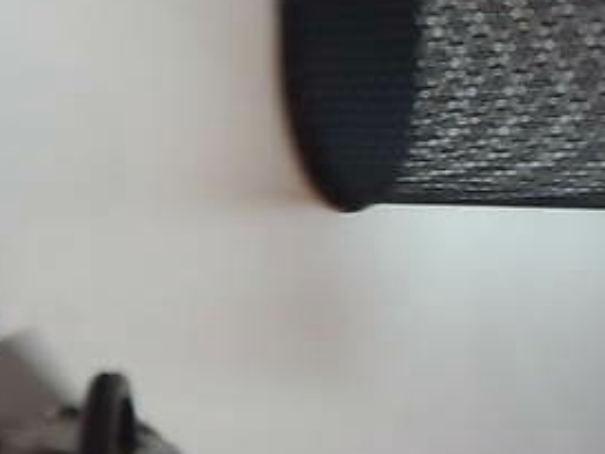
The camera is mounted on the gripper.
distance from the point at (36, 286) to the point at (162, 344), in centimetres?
Straight line: 3.8 cm.
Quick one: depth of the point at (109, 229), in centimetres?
Looks like 16.7 cm.
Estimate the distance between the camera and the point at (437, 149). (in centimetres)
Roughly 24.1 cm.
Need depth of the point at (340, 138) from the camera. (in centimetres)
Its depth is about 23.0 cm.
